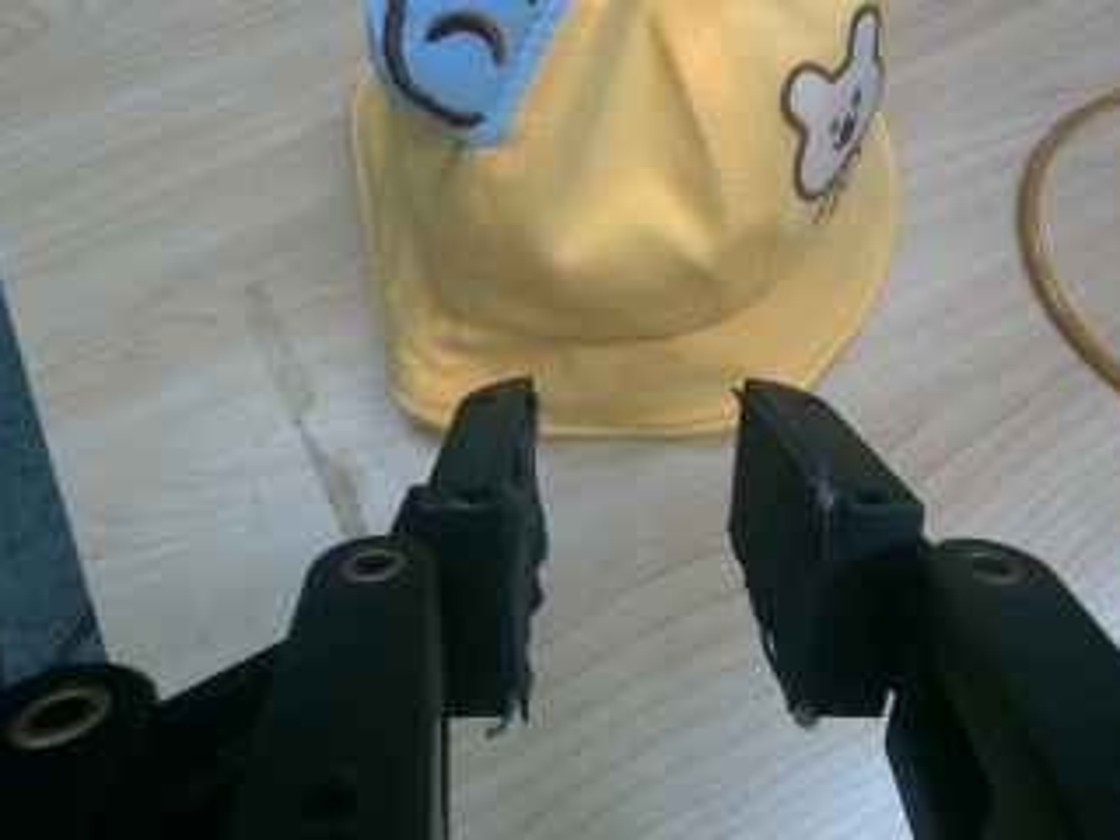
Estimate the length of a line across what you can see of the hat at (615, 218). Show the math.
Physical size ~ 19.4 cm
Edge pixels: (362, 218), (897, 218)
Size in pixels = 897 - 362 = 535 px
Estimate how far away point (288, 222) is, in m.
0.282
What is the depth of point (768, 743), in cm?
21.7
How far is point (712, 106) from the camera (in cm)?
18.3
